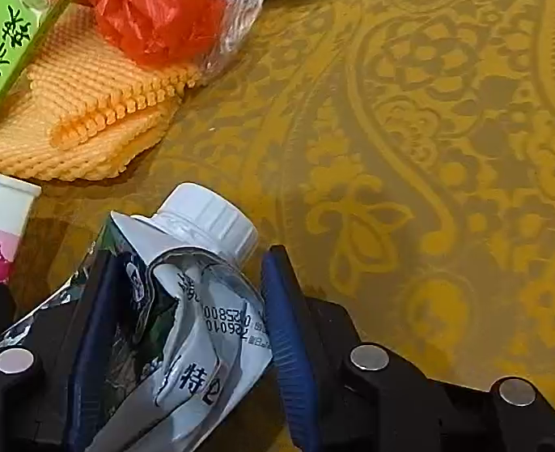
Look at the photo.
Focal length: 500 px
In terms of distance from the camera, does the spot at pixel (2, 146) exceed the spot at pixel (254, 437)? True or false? true
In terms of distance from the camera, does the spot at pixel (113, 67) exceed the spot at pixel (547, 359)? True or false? true
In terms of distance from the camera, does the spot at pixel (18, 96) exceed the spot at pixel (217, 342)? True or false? true
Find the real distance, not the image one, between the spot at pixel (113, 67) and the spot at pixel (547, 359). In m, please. 0.198 m
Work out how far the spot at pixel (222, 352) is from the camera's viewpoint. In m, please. 0.115 m
